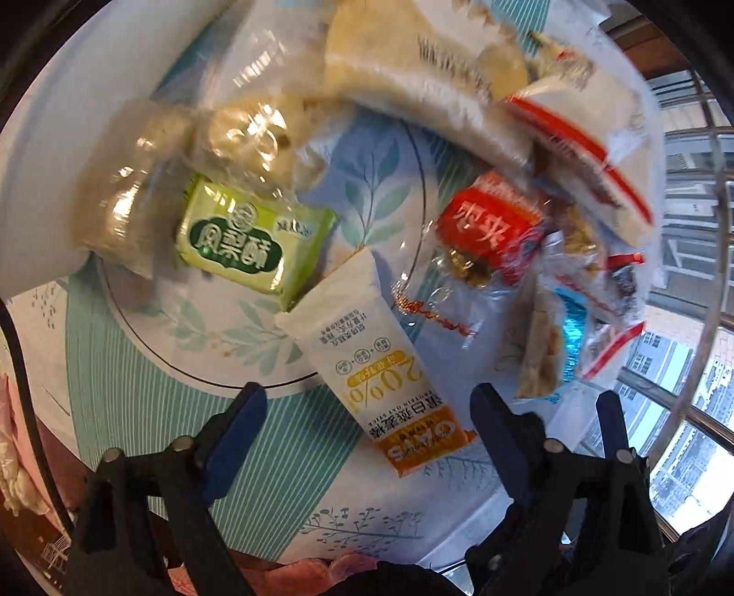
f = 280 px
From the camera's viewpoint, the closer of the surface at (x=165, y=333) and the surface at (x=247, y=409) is the surface at (x=247, y=409).
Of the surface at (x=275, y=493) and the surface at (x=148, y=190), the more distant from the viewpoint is the surface at (x=275, y=493).
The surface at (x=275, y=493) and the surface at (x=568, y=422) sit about 0.231 meters from each other.
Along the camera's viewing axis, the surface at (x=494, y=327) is 0.145 meters out.
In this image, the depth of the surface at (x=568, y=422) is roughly 0.174 meters.
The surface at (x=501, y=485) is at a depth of 0.180 meters.
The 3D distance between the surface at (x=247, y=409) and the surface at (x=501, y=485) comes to 0.210 meters.
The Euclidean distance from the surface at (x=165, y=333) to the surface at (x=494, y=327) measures 0.181 meters.
